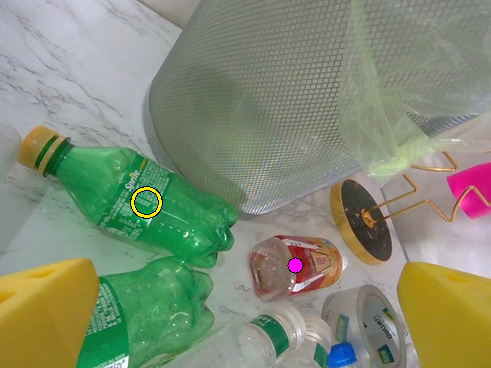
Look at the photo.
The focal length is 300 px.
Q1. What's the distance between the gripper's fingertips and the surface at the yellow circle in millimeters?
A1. 131 mm

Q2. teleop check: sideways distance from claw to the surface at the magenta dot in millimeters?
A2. 44 mm to the right

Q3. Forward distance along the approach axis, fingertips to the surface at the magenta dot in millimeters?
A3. 136 mm

